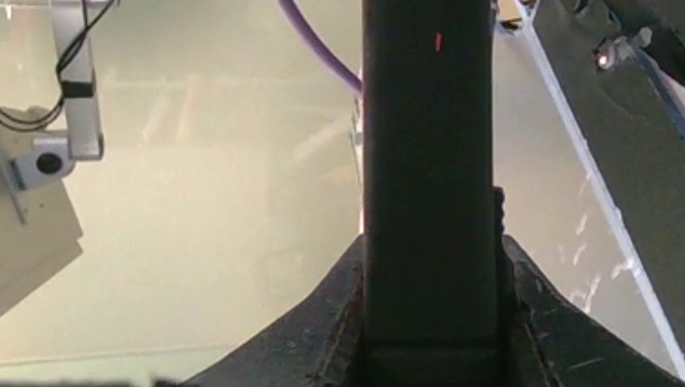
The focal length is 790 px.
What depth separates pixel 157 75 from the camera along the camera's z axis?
0.889 m

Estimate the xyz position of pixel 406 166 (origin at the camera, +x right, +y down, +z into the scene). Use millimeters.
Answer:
(8, -3, 98)

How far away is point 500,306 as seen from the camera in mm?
106

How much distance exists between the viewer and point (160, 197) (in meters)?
1.038

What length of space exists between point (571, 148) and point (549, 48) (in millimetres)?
54

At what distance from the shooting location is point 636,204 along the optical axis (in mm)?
307

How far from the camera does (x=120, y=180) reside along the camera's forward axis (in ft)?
3.326

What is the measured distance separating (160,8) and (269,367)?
77.7cm

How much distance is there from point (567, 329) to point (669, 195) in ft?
0.692

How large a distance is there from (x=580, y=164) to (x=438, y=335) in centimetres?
28.6

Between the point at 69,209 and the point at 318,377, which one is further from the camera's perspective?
the point at 69,209

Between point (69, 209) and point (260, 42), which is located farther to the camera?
point (69, 209)

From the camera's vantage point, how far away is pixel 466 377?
0.095 meters

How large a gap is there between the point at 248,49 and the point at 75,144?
0.204m

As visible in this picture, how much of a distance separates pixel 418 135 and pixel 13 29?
0.804 metres

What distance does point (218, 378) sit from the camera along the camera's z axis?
8.6cm

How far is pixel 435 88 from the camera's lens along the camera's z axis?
9.8 cm

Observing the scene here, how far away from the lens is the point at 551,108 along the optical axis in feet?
1.289

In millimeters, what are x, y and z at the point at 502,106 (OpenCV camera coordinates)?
(96, -52, 456)

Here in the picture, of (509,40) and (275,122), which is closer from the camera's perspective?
(509,40)

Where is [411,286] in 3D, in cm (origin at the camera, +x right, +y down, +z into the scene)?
(0.9, 1.1, 9.7)

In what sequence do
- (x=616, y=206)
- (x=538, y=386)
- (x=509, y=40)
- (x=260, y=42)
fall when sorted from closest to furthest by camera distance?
1. (x=538, y=386)
2. (x=616, y=206)
3. (x=509, y=40)
4. (x=260, y=42)

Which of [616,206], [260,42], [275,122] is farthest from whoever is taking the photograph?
[275,122]
